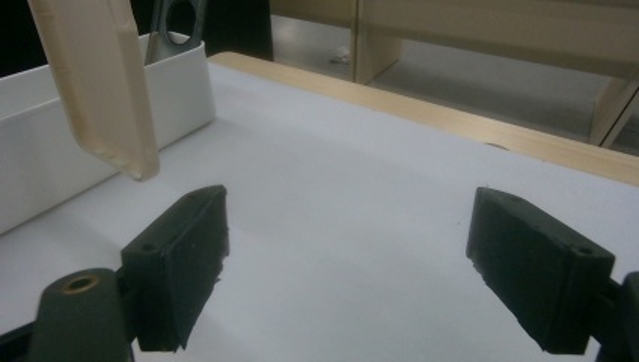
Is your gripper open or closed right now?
My gripper is open, with its two fingers spread apart.

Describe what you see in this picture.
Two dark gripper fingers are spread over a white tabletop with a light wood edge, with a white container at the left holding a grey metallic item, a beige flat-sided object in front of it, and wooden furniture in the background.

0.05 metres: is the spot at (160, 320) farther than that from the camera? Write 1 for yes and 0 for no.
1

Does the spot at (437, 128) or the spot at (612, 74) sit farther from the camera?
the spot at (612, 74)

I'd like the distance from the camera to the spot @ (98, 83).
approx. 0.203 metres

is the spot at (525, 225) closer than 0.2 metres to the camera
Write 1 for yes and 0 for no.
1

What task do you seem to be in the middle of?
I can't tell for sure, but it may involve the white container and the things in it, as my gripper is empty over the table.

